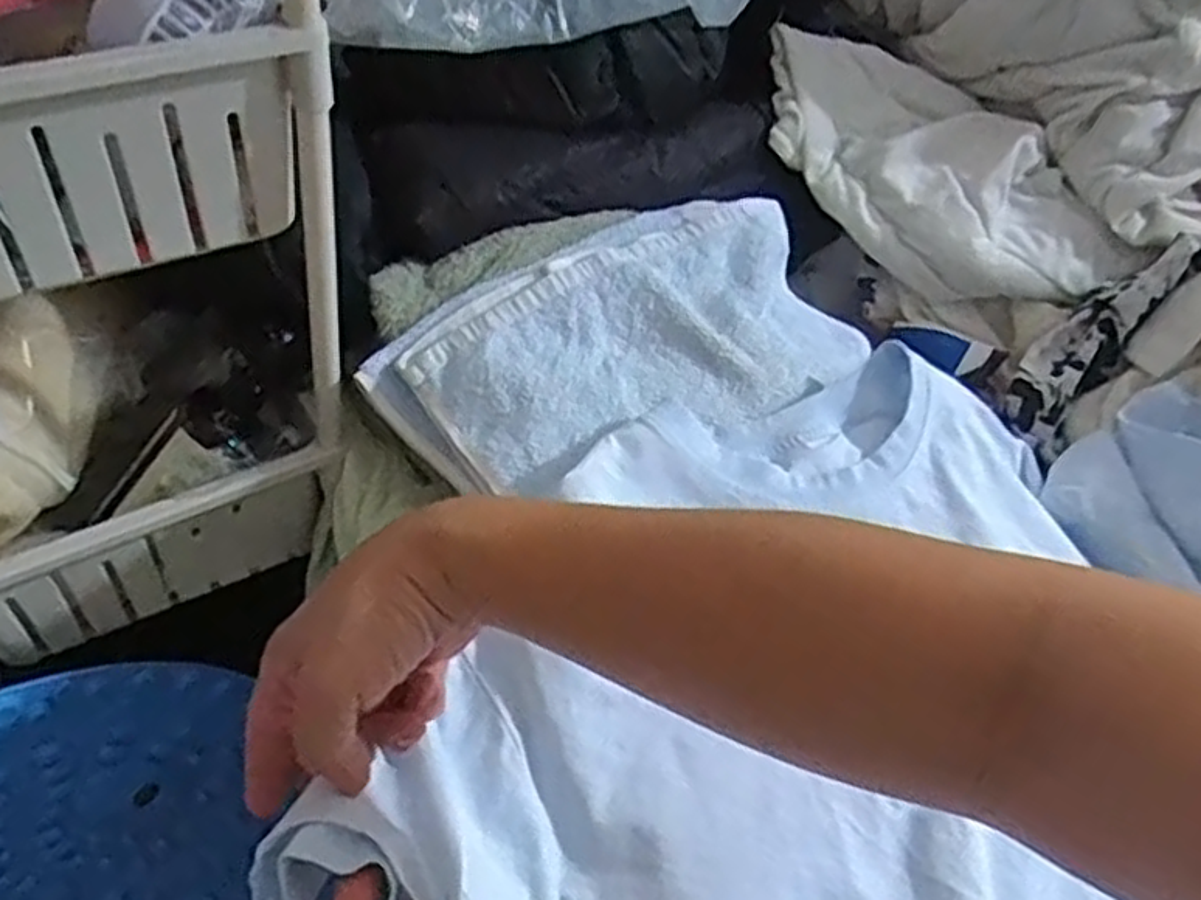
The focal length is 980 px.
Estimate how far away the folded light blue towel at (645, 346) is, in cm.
63.1
